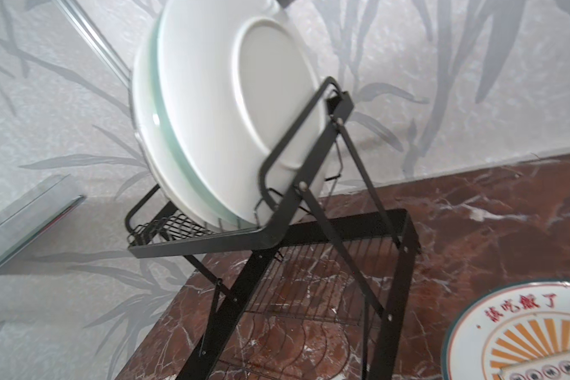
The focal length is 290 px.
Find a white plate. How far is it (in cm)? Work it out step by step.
Pixel: (238, 82)
Edge pixels: (157, 60), (291, 122)
Size in the image = √((291 − 157)² + (122 − 60)²) = 148 px
Physical size ≈ 10.7 cm
Depth = focal length × physical size / size in the image = 290 × 10.7 / 148 = 21.0 cm
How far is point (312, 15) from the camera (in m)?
0.477
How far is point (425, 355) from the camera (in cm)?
33.0
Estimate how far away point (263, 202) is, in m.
0.217
